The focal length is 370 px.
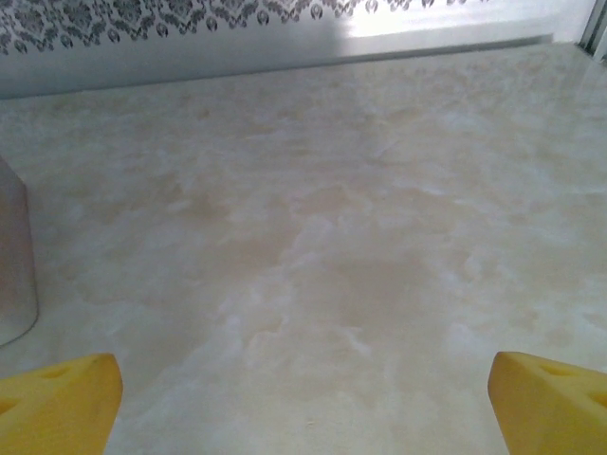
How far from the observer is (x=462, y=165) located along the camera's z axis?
262mm

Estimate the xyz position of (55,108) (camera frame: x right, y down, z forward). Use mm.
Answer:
(-275, -136, 409)

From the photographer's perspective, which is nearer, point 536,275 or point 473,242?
point 536,275

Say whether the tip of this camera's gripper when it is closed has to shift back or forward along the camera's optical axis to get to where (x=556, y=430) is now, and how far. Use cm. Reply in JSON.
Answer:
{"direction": "back", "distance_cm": 2.2}

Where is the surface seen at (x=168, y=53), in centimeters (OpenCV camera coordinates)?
(-16.2, -21.3, 44.3)

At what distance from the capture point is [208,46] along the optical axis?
0.436 m

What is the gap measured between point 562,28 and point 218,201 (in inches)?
16.76

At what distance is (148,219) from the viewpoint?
261 millimetres

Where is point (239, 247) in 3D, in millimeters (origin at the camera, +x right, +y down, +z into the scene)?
(-40, 10, 232)

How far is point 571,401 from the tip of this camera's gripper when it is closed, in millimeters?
55

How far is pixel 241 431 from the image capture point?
0.158 m

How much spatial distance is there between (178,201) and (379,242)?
147mm

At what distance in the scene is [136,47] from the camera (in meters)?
0.440

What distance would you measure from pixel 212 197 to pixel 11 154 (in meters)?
0.232

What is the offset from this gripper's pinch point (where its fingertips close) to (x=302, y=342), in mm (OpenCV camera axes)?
(-1, 19, 90)

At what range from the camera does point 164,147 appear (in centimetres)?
32.6

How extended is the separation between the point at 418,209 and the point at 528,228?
0.207ft

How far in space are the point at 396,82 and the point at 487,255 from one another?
219 millimetres

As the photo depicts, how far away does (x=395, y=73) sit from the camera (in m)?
0.374

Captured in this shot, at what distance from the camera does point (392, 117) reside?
31.6 cm

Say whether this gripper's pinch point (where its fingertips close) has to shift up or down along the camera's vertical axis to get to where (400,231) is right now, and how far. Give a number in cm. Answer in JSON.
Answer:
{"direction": "up", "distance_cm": 3.5}

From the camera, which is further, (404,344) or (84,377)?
(404,344)

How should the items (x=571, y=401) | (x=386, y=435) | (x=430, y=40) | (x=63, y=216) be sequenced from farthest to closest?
(x=430, y=40) → (x=63, y=216) → (x=386, y=435) → (x=571, y=401)

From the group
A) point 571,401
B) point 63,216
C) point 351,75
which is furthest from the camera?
point 351,75

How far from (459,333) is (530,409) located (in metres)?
0.101

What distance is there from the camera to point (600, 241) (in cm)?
20.4
